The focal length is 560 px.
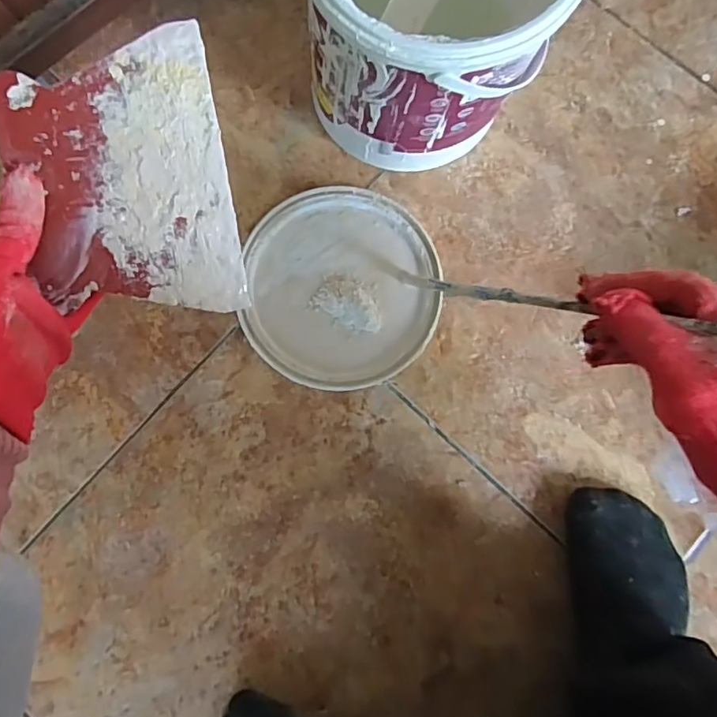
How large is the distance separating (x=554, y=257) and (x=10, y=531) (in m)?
0.531

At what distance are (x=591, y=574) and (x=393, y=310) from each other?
10.05 inches

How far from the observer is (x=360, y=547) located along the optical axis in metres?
0.500

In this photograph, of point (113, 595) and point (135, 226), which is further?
point (113, 595)

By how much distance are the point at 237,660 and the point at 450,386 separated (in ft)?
0.944

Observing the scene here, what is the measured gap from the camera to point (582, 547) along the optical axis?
49.3 centimetres

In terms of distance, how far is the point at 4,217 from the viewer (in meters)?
0.281

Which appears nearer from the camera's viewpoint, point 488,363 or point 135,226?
point 135,226

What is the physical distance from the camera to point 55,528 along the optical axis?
48.3 centimetres

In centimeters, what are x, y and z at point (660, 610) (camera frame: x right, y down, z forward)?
(21.9, 18.2, 47.5)

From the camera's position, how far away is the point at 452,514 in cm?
50.8

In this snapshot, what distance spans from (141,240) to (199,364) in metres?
0.193

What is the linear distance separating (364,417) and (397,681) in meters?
0.210

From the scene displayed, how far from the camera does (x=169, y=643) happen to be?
1.594 ft

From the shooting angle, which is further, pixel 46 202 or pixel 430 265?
pixel 430 265

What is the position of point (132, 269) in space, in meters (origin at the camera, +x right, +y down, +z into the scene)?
(-0.136, -0.054, 0.321)

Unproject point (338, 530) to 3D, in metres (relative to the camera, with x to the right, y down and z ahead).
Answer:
(-0.020, 0.141, 0.499)

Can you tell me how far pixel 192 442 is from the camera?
49.2 cm

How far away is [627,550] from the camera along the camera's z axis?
0.482m

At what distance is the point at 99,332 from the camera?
48.9cm

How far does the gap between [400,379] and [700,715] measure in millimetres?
273
